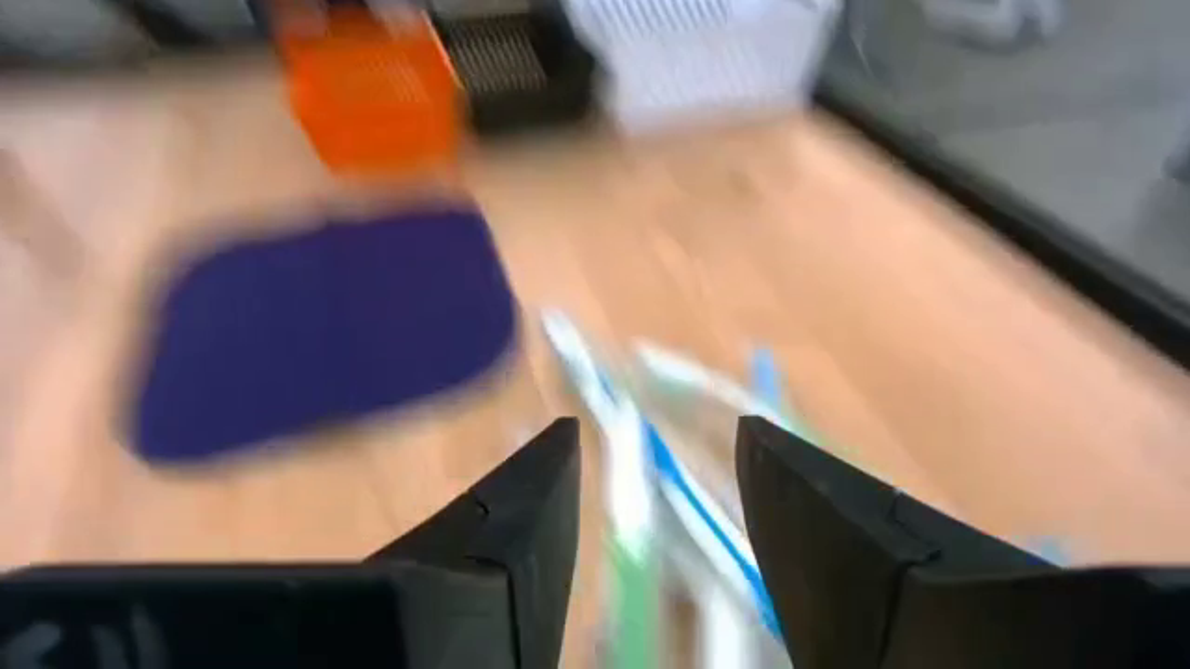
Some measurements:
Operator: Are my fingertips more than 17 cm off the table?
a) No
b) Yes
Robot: a
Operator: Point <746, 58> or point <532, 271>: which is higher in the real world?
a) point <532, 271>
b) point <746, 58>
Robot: b
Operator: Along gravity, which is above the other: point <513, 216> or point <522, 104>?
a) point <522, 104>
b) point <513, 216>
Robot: a
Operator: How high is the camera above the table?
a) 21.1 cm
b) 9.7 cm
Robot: a
